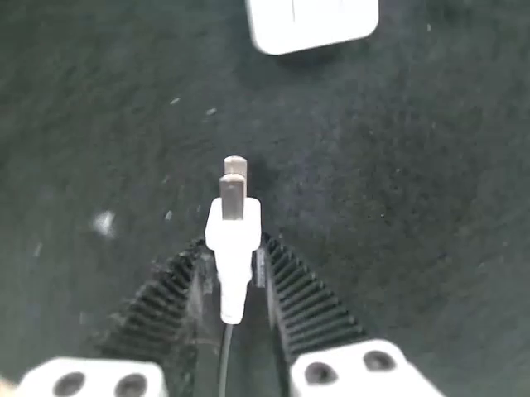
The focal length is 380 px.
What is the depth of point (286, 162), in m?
0.123
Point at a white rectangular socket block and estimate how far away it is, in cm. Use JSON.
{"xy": [286, 26], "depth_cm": 9.1}
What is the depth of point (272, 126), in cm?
11.8
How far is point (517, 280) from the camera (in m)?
0.156
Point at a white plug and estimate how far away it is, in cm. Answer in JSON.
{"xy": [233, 231], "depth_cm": 10.9}
